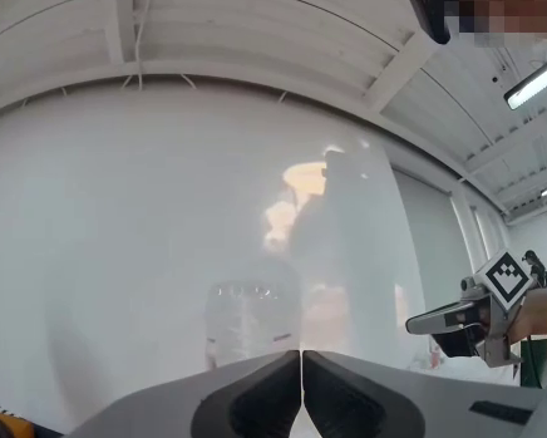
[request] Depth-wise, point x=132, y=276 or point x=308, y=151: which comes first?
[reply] Point x=132, y=276.
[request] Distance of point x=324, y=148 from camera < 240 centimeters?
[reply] Yes.
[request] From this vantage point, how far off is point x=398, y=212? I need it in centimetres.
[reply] 119.3 centimeters.
